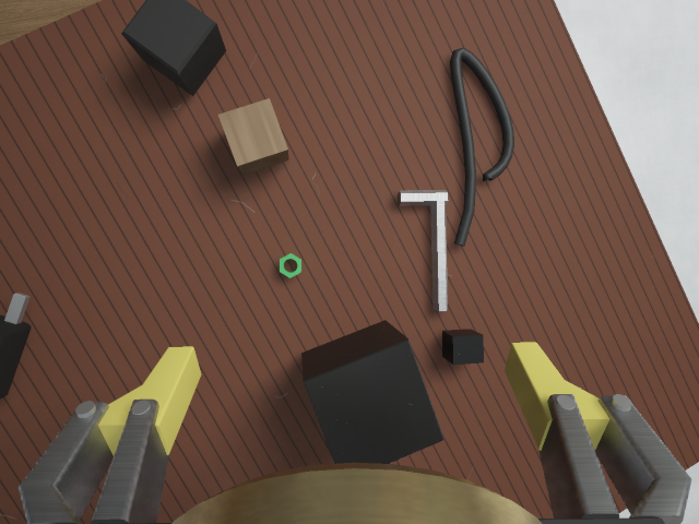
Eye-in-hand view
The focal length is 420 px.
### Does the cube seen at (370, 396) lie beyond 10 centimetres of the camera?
yes

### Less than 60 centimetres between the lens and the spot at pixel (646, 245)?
yes

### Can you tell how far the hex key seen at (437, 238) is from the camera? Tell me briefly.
Close to 25.9 centimetres.

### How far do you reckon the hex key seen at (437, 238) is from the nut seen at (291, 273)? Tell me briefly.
Roughly 9.2 centimetres.

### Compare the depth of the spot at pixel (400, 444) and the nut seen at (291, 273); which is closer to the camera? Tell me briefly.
The spot at pixel (400, 444), by the look of it.

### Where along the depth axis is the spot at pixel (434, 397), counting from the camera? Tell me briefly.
Its depth is about 27.1 centimetres.

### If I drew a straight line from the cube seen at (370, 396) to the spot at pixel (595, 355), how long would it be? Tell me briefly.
Best guess: 17.5 centimetres.

